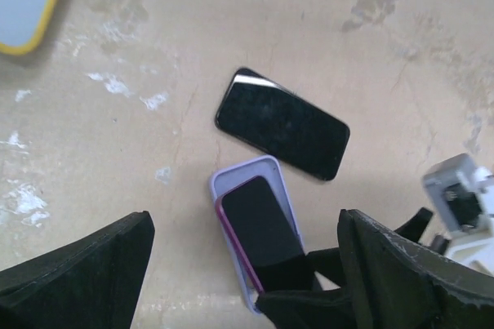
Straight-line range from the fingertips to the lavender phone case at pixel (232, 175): 205 mm.
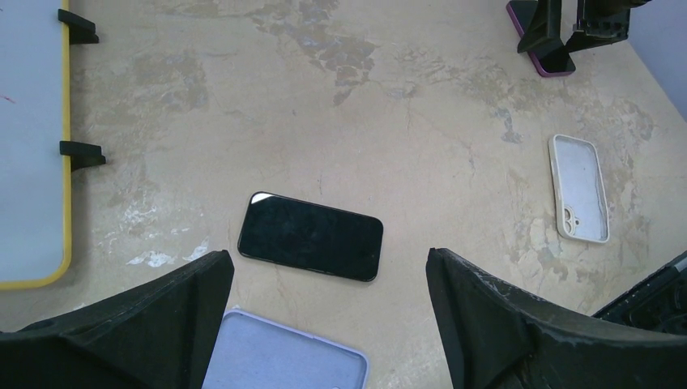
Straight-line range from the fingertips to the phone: 220 mm.
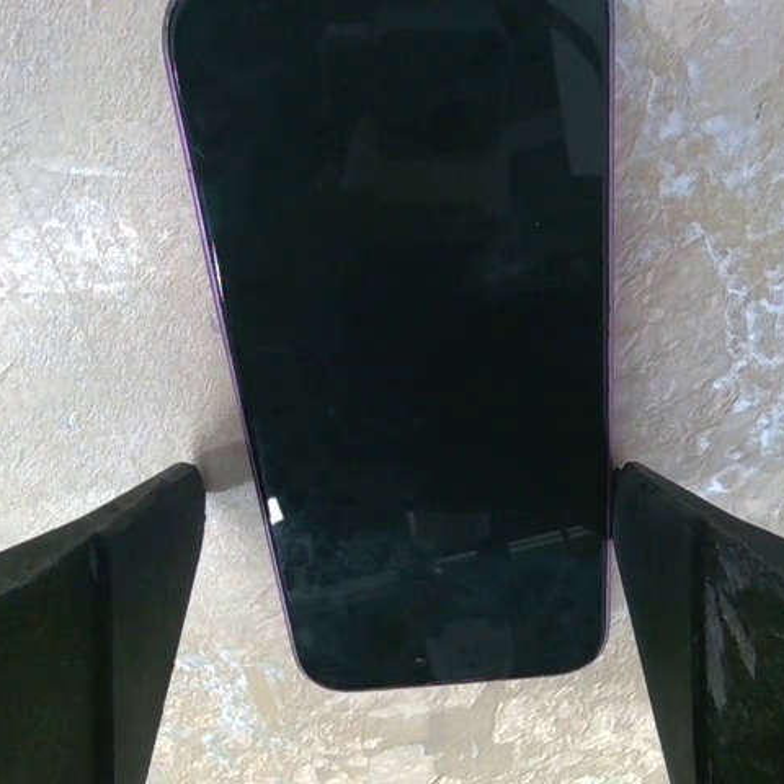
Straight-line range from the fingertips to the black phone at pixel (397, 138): 68 mm.
